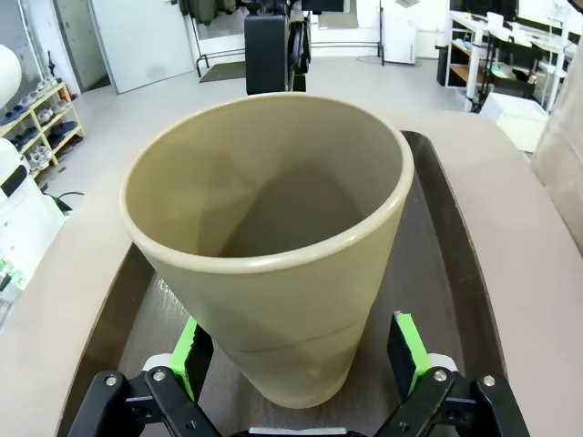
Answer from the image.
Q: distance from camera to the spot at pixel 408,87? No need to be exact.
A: about 9 ft
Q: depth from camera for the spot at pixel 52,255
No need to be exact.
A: about 1 ft
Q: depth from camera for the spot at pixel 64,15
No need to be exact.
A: about 10 ft
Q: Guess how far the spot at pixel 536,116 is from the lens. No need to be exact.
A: about 5 ft
